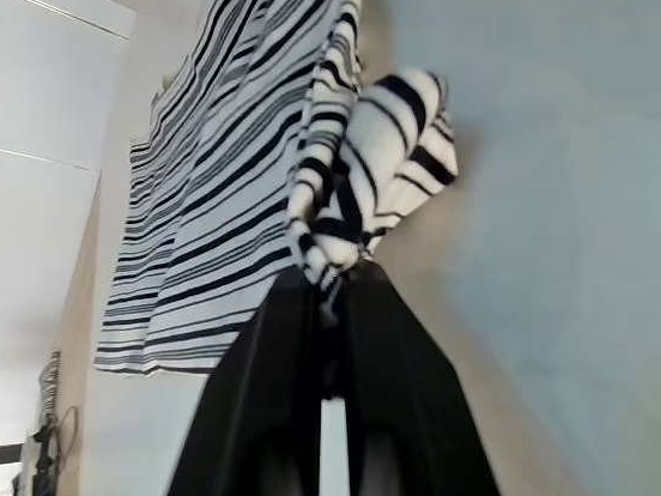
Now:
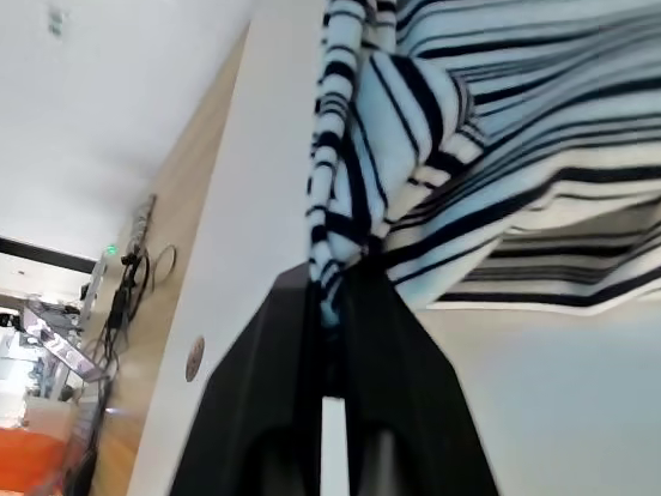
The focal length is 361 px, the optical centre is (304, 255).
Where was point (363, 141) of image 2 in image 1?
moved
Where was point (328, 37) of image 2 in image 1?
moved
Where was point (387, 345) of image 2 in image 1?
on the gripper
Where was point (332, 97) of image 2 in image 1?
moved
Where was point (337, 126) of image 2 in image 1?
moved
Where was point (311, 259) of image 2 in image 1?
on the gripper
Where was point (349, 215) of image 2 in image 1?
moved
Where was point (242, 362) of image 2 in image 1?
on the gripper
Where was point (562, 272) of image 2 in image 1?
hidden
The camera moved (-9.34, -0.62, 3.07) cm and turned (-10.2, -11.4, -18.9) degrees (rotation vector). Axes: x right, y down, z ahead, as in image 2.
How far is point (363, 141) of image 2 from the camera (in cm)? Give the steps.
Same point in image 1: it moved, so can't triangulate
Estimated depth ≈ 7.9 cm
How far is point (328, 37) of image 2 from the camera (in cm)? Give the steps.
Same point in image 1: it moved, so can't triangulate
Estimated depth ≈ 8.6 cm
